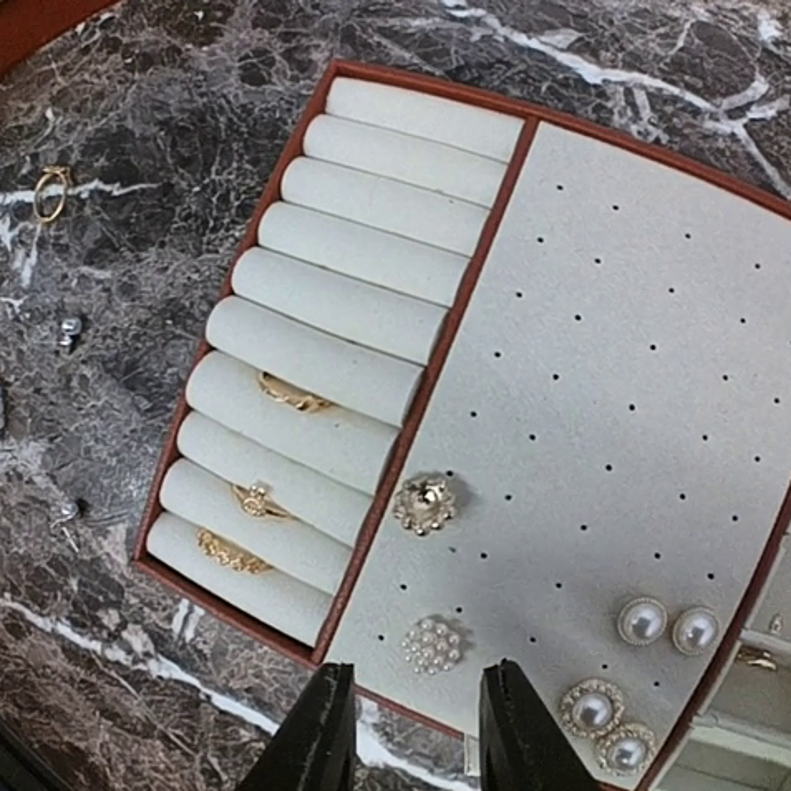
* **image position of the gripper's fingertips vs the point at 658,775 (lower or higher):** higher
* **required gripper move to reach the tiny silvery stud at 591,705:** right by 40 mm; down by 26 mm; forward by 11 mm
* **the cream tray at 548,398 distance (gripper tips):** 67 mm
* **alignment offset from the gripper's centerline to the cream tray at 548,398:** right by 29 mm; up by 34 mm
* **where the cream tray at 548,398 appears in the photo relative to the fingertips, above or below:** above
